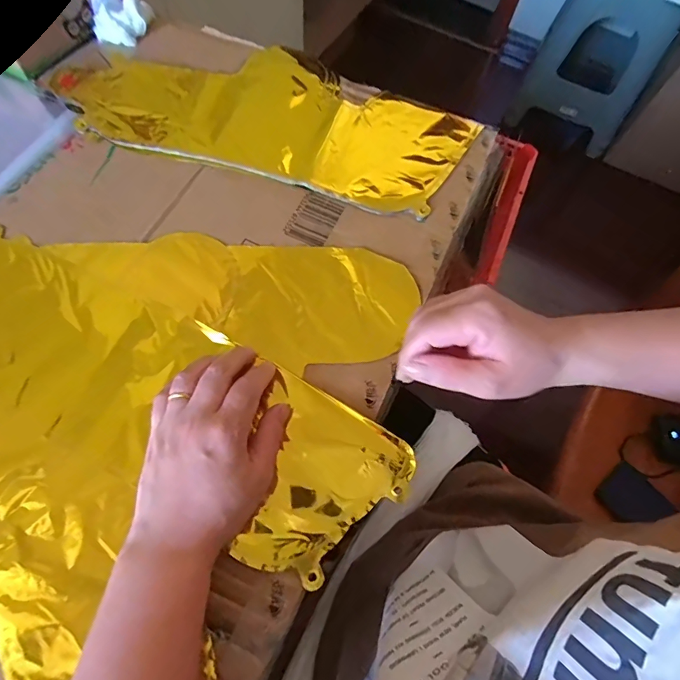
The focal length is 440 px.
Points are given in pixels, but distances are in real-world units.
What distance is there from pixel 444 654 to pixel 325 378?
7.83 inches

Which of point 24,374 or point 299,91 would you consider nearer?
point 24,374

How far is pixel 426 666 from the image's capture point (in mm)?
275

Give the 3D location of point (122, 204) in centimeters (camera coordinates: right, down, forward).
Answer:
(-20.1, -12.5, 40.3)

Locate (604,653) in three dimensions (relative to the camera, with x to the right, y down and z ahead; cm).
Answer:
(11.1, 13.2, 18.3)

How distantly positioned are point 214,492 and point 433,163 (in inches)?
14.54

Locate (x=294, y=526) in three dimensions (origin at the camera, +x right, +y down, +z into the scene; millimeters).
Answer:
(-31, 128, 299)

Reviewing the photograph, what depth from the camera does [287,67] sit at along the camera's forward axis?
50.0cm

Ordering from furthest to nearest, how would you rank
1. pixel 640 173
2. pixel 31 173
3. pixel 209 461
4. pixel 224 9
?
pixel 640 173 → pixel 224 9 → pixel 31 173 → pixel 209 461

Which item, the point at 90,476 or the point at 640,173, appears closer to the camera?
the point at 90,476

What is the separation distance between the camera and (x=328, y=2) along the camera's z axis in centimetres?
166.2

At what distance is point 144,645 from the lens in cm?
21.6

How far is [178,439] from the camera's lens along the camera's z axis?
0.274m

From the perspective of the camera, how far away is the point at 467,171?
443 millimetres

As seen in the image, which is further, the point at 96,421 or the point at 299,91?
the point at 299,91

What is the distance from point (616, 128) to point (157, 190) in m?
1.796

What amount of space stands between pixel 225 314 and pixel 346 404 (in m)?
0.124

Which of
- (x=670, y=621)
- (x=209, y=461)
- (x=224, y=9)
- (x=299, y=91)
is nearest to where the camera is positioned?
(x=670, y=621)

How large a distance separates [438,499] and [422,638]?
7.90 inches

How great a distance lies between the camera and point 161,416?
0.296 meters

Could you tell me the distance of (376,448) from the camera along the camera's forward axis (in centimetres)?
32.6

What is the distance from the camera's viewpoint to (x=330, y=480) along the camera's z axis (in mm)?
319

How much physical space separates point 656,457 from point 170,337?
0.743 meters
